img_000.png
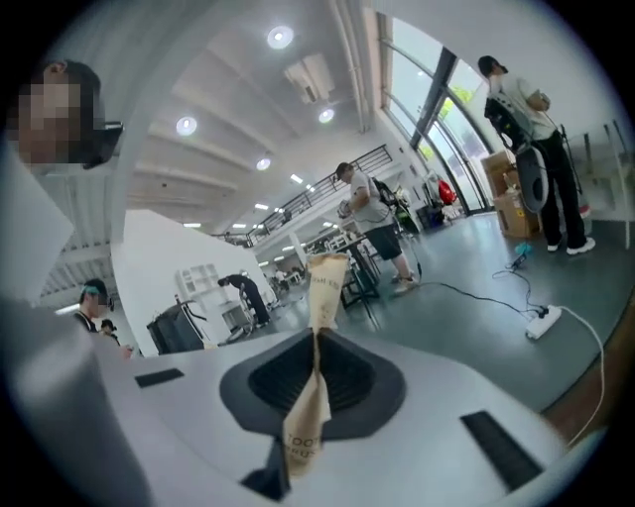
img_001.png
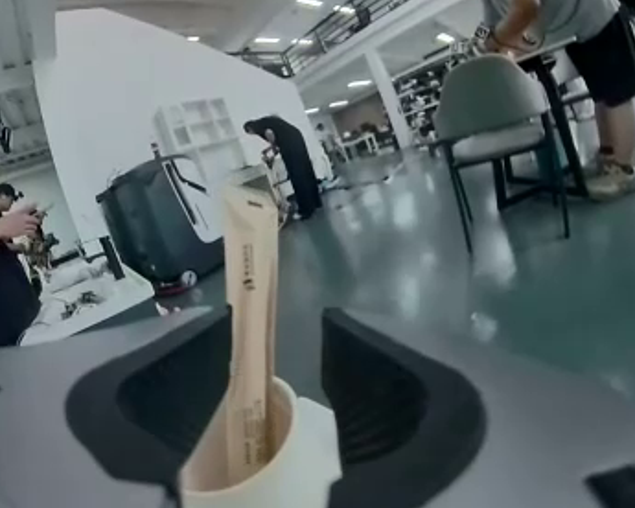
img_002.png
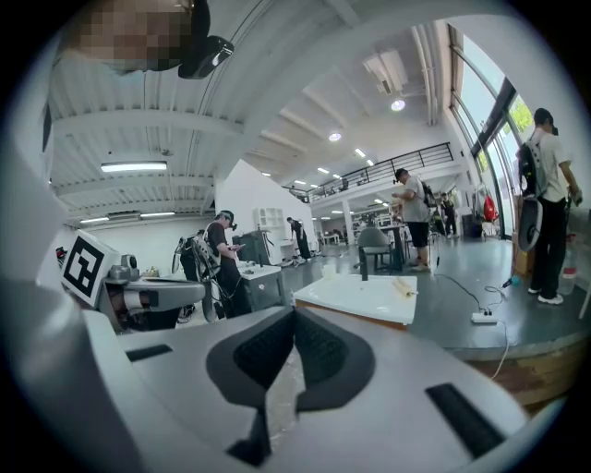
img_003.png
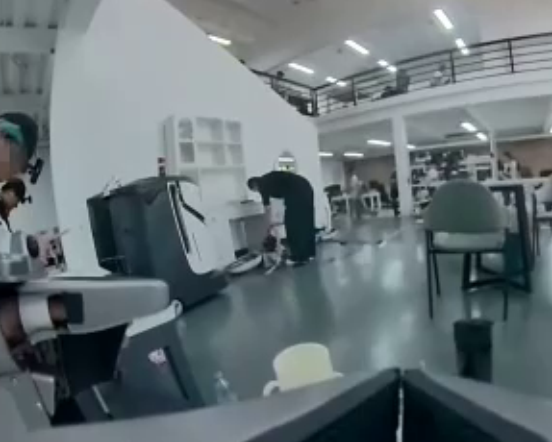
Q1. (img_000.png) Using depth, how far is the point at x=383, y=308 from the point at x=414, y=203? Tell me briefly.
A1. My estimate is 5.19 meters.

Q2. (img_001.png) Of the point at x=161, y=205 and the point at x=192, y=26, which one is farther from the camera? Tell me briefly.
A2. The point at x=192, y=26 lies farther out.

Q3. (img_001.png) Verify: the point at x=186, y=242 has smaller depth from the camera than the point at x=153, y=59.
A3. yes

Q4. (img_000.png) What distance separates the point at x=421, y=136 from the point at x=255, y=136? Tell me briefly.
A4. About 5.70 meters.

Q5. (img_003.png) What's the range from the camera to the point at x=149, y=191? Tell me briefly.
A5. 2.37 meters.

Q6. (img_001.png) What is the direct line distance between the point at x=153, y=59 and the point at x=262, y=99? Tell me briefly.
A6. approx 1.84 meters

